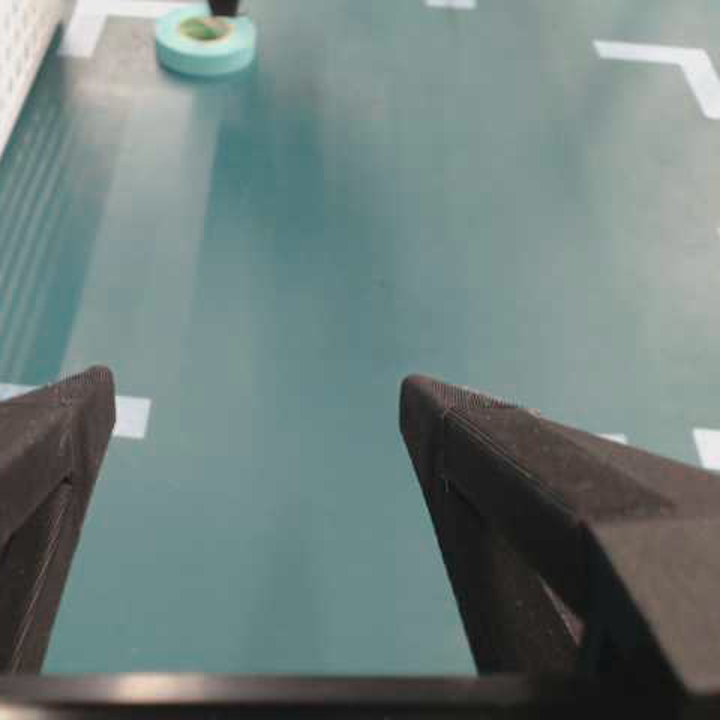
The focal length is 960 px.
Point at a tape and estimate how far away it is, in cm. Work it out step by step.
Location: (200, 45)
Edges: (156, 39), (255, 39)
Apparent span = 255 - 156 = 99 px
True span ≈ 5.1 cm
Distance from the camera = focal length * true span / apparent span = 960 * 5.1 / 99 = 49.5 cm
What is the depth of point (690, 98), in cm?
50.1
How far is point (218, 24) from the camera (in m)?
0.506
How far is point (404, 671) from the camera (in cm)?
27.3
